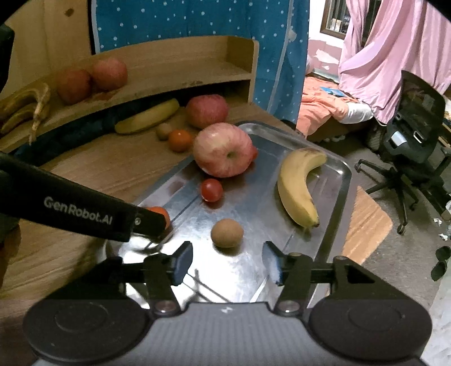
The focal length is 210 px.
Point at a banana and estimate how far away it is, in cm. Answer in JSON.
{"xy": [299, 187], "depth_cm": 21.0}
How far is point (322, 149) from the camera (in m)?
0.281
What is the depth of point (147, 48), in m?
0.309
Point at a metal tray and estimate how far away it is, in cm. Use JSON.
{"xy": [342, 180], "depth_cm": 25.6}
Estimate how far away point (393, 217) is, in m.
1.134
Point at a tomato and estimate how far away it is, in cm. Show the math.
Position in the image: (211, 190)
Edge pixels: (208, 178), (214, 203)
Size in pixels = √((214 − 208)² + (203 − 178)²) = 26 px
Physical size ≈ 2.7 cm
Distance = focal length × physical size ÷ size in pixels = 210 × 2.7 ÷ 26 = 21.8 cm
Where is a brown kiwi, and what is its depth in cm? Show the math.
Position in the image: (227, 233)
Edge pixels: (210, 233), (243, 233)
Size in pixels = 243 − 210 = 33 px
Physical size ≈ 2.9 cm
Distance = focal length × physical size ÷ size in pixels = 210 × 2.9 ÷ 33 = 18.5 cm
